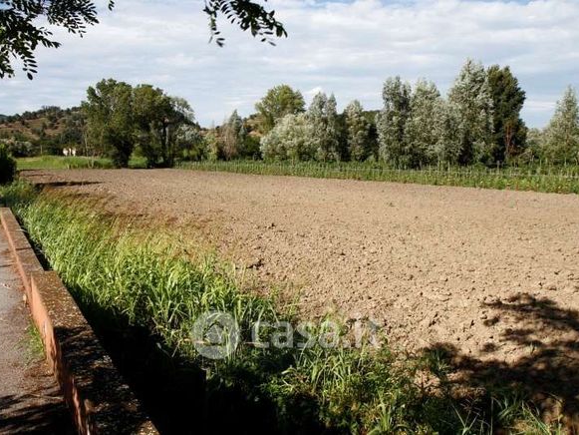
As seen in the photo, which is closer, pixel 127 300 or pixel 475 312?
pixel 127 300

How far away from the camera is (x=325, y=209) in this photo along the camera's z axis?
17.1 metres

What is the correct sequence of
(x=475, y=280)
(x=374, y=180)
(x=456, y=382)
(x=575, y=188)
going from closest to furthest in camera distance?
(x=456, y=382) < (x=475, y=280) < (x=575, y=188) < (x=374, y=180)

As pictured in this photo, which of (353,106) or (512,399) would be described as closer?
(512,399)

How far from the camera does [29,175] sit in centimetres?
4338

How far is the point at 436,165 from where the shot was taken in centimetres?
3778

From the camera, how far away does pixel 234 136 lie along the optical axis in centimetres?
6977

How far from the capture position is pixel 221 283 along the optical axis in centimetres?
566

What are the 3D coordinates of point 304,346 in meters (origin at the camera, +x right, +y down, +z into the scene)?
(0.13, 1.14, 4.62)

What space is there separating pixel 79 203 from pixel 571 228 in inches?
476

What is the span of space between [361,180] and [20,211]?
27850 mm

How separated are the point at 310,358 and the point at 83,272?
3067mm

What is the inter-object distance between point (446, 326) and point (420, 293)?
1015 mm

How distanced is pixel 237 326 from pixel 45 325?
64.9 inches

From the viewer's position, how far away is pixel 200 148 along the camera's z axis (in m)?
71.7

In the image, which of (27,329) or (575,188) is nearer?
(27,329)

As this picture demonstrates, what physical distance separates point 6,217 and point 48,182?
2577 cm

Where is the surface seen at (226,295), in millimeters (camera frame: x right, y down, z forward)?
(-659, 821, 5477)

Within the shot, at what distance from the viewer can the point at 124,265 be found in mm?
6083

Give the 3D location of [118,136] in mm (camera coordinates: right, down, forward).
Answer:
(-21478, -10178, 65314)

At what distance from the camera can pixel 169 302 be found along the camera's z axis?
16.6ft

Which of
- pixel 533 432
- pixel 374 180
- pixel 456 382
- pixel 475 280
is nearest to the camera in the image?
pixel 533 432

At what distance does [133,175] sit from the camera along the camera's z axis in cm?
4636
